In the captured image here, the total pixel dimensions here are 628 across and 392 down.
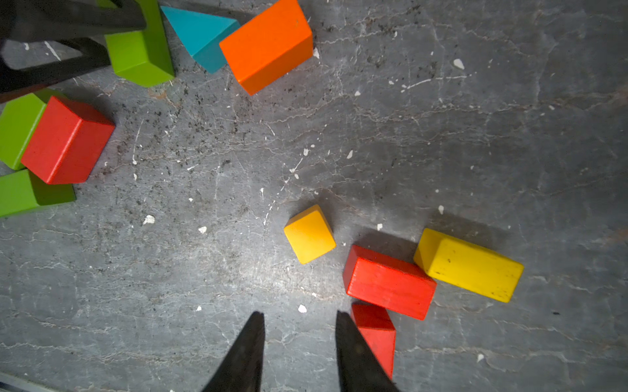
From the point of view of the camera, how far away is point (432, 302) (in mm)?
189

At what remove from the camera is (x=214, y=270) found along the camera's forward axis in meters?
0.202

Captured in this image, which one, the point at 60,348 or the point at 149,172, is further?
the point at 60,348

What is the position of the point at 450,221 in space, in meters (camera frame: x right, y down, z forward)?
(0.120, 0.020, 0.181)

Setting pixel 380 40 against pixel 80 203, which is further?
pixel 80 203

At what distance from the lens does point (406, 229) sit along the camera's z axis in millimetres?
184

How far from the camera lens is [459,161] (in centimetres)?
17.5

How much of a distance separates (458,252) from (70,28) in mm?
254

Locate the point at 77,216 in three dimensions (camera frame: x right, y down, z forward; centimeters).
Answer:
(-21.5, 1.7, 20.8)

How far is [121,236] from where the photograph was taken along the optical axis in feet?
0.677

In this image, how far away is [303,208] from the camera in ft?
0.621

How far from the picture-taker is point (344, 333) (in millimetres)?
79

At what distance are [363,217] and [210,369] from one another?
20.0 cm

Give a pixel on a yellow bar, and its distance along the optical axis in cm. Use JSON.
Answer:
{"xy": [468, 264], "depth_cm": 15.5}

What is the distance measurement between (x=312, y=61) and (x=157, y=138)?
0.480ft

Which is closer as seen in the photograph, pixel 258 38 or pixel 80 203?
pixel 258 38

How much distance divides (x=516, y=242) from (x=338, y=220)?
0.144 metres

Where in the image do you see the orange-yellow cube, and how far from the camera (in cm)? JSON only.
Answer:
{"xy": [309, 234], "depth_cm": 16.1}

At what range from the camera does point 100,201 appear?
0.204 meters
